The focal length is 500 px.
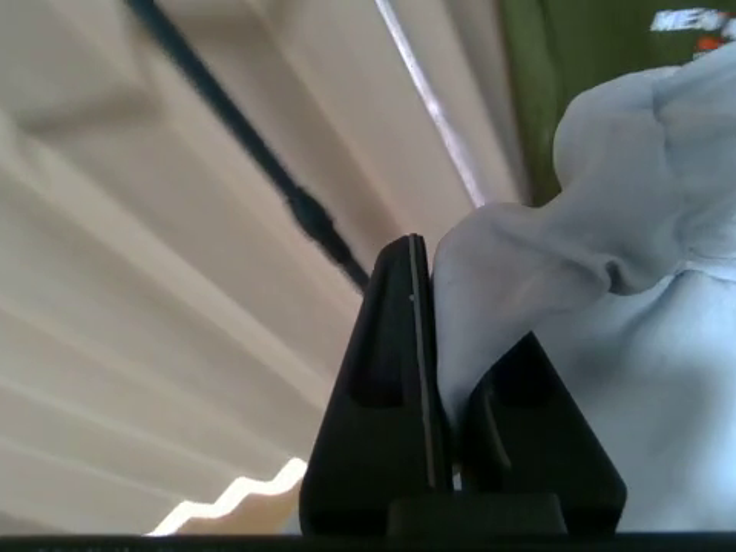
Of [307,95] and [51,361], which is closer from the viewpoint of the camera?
[307,95]

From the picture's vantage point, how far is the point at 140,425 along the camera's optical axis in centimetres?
106.7

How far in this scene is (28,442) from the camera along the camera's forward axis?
1.040 m

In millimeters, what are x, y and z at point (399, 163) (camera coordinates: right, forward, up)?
(46, 719, 164)

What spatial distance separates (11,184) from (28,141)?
0.241ft

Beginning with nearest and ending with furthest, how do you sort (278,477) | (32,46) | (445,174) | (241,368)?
(32,46) < (445,174) < (241,368) < (278,477)

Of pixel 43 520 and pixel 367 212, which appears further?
pixel 43 520

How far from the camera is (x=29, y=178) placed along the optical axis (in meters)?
0.660

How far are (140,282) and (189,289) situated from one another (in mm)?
74

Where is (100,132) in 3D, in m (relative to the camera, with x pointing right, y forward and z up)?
(-0.335, 0.634, 0.180)

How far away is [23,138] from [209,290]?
33.2cm

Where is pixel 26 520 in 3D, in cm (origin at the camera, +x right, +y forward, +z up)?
(-83.8, 124.7, -60.2)

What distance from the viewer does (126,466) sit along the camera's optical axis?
1167 mm

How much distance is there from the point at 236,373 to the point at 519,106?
0.718 metres

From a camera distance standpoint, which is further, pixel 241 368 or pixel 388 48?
pixel 241 368

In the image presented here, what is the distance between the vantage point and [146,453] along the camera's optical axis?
45.08 inches

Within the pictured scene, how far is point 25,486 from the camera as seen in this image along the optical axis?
1148 mm

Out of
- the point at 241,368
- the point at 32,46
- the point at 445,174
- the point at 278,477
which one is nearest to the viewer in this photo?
the point at 32,46

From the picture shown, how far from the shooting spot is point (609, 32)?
536 millimetres

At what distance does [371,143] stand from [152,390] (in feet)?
2.185

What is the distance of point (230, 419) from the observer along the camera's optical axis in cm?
110.4

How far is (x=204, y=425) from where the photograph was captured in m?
1.107

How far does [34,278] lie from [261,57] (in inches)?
19.21
